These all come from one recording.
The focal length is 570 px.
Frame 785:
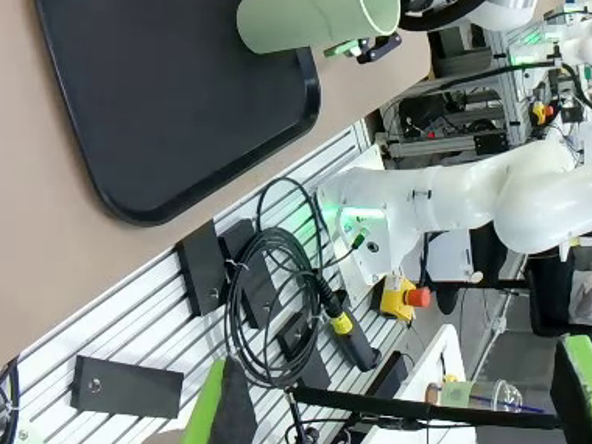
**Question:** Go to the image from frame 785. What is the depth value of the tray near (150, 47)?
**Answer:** Approx. 48.9 centimetres.

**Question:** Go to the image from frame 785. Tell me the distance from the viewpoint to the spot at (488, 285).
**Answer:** Approx. 234.0 centimetres.

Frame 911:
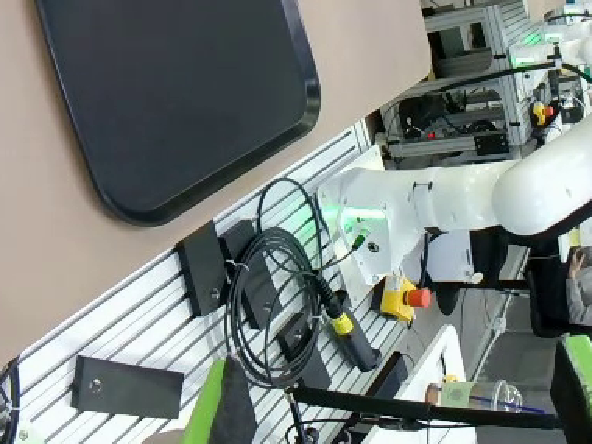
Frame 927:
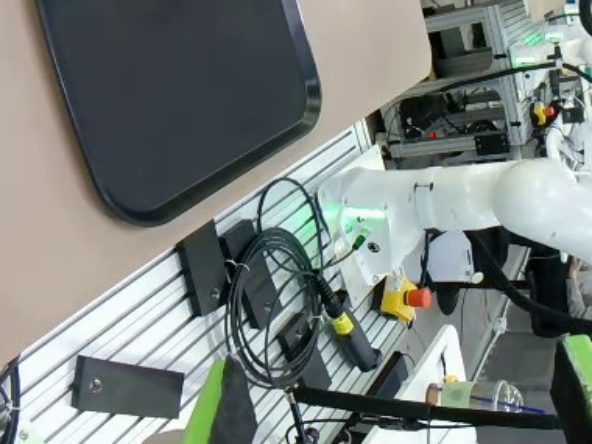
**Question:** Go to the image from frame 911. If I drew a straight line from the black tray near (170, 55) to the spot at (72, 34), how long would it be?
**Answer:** Approx. 10.9 centimetres.

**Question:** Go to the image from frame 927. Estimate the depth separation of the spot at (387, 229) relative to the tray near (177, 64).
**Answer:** Approx. 45.1 centimetres.

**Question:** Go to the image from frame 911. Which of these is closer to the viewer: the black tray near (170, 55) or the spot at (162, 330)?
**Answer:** The black tray near (170, 55).

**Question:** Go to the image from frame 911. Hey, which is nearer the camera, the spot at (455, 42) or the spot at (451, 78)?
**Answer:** The spot at (451, 78).

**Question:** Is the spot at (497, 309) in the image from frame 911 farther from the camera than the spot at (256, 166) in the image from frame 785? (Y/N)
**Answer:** Y.

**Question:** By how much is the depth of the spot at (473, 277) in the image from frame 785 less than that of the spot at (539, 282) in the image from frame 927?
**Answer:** 50.9 centimetres.

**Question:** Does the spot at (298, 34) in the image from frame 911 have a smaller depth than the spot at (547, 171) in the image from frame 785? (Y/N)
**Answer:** Y.

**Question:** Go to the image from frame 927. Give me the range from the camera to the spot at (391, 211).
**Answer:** Approx. 94.8 centimetres.

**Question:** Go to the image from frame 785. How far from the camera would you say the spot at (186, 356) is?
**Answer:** Approx. 70.9 centimetres.

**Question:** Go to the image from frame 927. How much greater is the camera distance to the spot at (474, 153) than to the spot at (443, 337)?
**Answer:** Approx. 130.6 centimetres.

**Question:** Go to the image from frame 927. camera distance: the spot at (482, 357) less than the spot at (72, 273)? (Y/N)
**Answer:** N.

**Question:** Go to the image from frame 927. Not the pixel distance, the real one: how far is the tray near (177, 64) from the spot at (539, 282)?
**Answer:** Approx. 277.4 centimetres.

